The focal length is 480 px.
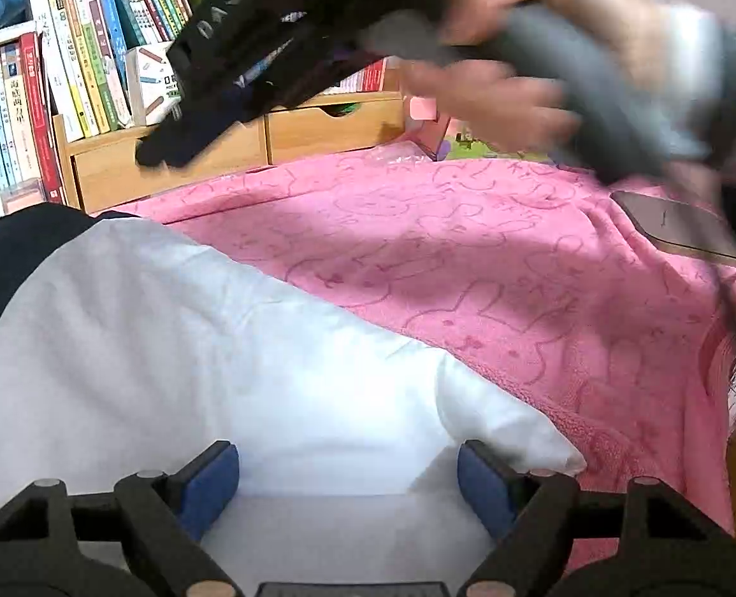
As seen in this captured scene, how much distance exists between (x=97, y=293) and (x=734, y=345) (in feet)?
1.134

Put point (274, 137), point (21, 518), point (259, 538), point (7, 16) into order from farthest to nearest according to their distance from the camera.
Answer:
point (274, 137) → point (7, 16) → point (259, 538) → point (21, 518)

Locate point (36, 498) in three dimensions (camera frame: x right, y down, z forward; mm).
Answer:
(-66, 38, 71)

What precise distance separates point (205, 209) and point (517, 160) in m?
0.384

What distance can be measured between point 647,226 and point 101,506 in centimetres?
46.3

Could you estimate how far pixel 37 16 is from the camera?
0.375 metres

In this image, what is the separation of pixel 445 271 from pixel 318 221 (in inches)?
5.39

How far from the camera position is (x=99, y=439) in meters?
0.130

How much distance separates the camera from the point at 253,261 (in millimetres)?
330

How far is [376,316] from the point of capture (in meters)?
0.257

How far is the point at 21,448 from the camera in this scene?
12.2cm

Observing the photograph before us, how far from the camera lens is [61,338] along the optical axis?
0.543 feet

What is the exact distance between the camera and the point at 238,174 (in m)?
0.539

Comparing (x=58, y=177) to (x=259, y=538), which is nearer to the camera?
(x=259, y=538)

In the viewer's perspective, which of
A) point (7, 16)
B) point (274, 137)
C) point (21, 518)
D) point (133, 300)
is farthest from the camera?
point (274, 137)

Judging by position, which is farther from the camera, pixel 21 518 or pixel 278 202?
pixel 278 202

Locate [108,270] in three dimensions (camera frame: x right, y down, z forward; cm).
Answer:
(-12.9, -1.6, 21.3)

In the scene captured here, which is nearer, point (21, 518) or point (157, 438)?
point (21, 518)

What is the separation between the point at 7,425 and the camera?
127 millimetres

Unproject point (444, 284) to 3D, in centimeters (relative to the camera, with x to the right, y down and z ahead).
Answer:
(4.7, -0.9, 29.1)

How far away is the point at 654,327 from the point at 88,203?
0.523 meters

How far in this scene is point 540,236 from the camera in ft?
1.206

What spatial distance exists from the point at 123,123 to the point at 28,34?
0.176 metres
